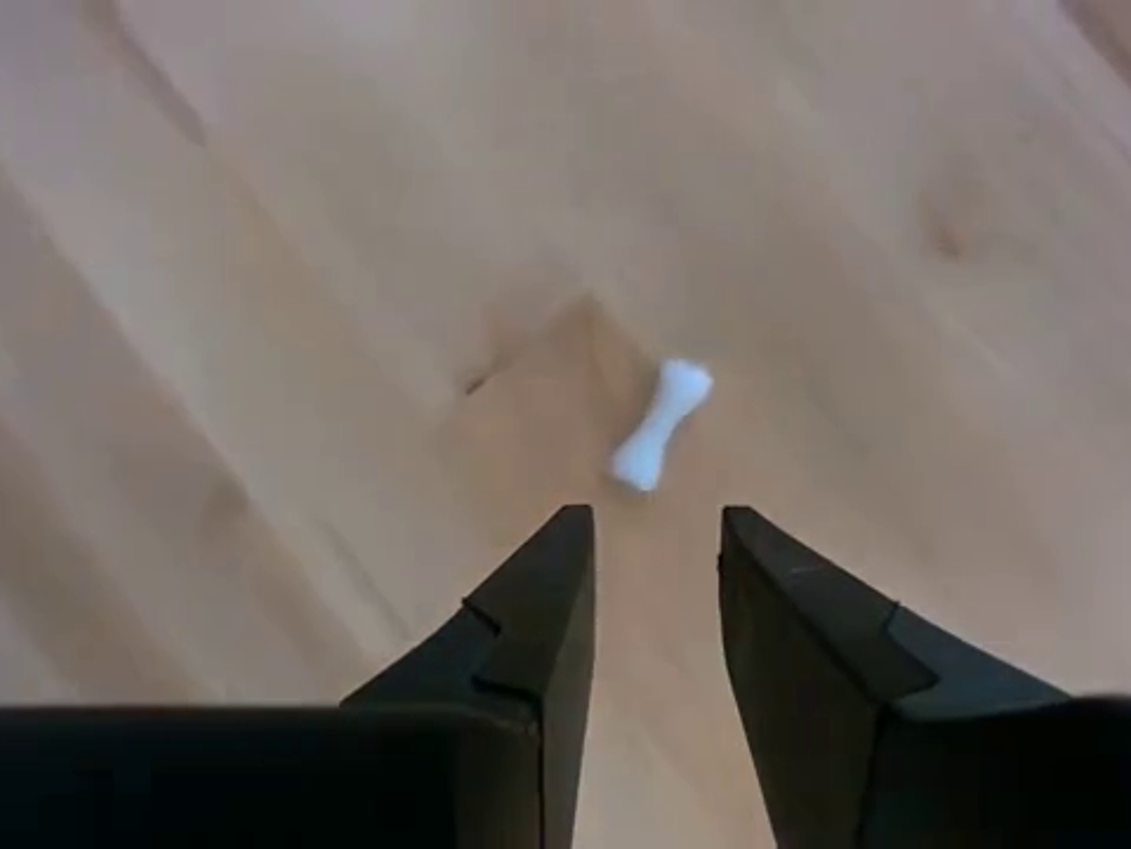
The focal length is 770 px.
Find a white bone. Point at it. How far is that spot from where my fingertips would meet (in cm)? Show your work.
Where the fingertips would meet: pixel (673, 551), depth ≈ 10.9 cm
White bone: pixel (684, 385), depth ≈ 14.0 cm
Ahead = object depth - fingertip depth = 14.0 - 10.9 = 3.1 cm
Right of the fingertips ≈ 0.5 cm
Down from the fingertips ≈ -2.5 cm
Straight-line distance = √(ahead² + right² + down²) = √(3.1² + 0.5² + (-2.5)²) = 4.0 cm
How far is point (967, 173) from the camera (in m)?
0.125
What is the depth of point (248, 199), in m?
0.159
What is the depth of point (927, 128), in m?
0.126
